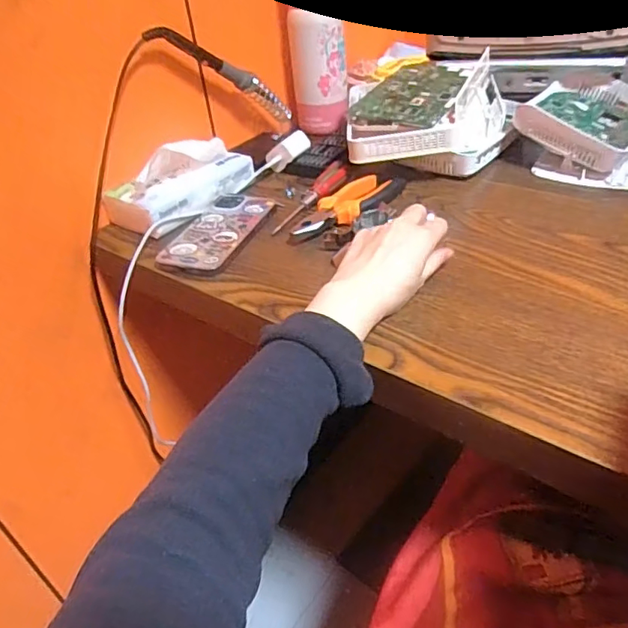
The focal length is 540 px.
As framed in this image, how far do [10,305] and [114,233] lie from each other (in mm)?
128

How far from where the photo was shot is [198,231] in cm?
53.4

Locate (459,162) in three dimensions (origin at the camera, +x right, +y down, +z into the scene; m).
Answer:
(0.156, -0.162, 0.578)

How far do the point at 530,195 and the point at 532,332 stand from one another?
222 millimetres

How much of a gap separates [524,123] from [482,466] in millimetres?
366

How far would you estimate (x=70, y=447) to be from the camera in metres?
0.653

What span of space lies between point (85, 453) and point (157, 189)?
1.135 feet

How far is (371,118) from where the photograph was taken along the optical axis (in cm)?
57.2

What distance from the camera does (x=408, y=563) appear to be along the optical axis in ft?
1.738

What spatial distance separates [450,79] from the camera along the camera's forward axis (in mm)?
617

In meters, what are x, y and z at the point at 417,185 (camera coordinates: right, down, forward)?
(0.113, -0.141, 0.592)

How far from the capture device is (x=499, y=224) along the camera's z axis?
0.515m

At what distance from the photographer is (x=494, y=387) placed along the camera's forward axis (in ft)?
1.185

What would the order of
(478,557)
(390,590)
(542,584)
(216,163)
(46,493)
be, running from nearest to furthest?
(542,584)
(478,557)
(390,590)
(216,163)
(46,493)

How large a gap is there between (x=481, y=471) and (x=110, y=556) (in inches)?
16.40

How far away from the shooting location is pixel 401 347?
39.7cm

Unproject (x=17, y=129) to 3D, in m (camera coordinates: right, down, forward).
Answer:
(-0.268, -0.167, 0.486)

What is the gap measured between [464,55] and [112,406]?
63.5cm

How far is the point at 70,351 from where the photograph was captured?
614mm

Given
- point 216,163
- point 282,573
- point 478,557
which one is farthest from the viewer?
point 282,573

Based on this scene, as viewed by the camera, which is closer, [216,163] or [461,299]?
[461,299]

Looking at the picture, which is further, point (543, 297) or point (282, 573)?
point (282, 573)

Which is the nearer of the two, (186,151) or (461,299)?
(461,299)
